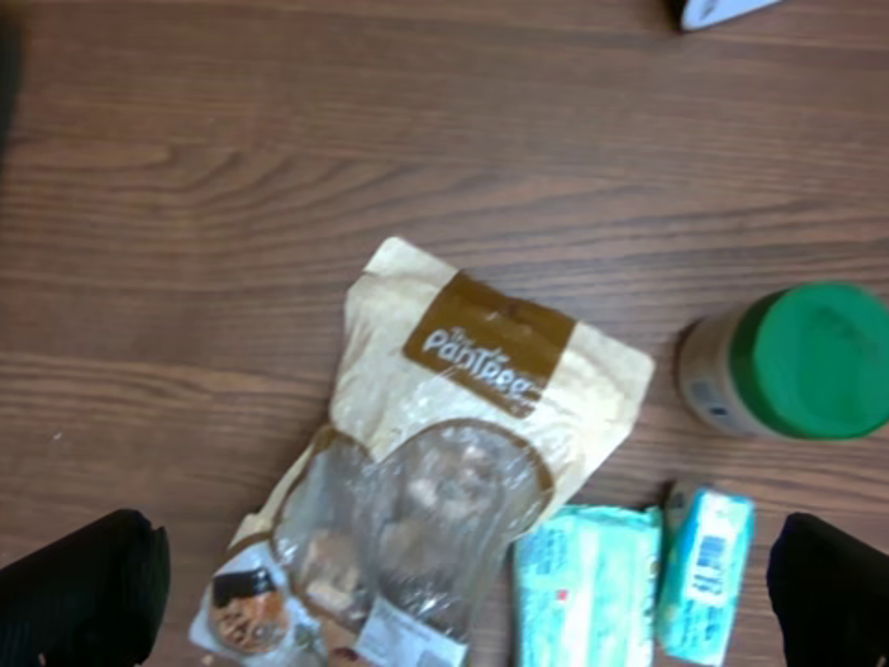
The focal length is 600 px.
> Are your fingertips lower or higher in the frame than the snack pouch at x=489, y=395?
Lower.
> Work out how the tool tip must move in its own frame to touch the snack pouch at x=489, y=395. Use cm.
Right: 2.0 cm, down: 8.0 cm, forward: 17.4 cm.
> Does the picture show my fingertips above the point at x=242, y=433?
Nope.
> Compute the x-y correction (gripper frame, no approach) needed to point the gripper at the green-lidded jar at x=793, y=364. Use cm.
Right: 14.2 cm, down: 4.6 cm.
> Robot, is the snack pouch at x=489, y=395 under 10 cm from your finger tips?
Nope.
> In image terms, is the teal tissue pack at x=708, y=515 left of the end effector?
Nope.
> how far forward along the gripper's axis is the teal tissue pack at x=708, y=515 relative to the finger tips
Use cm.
13.7 cm.
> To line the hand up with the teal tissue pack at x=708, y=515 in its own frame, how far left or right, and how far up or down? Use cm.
Right: 11.8 cm, down: 12.0 cm.
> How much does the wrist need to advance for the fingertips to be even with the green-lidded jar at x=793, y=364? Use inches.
5.7 in.
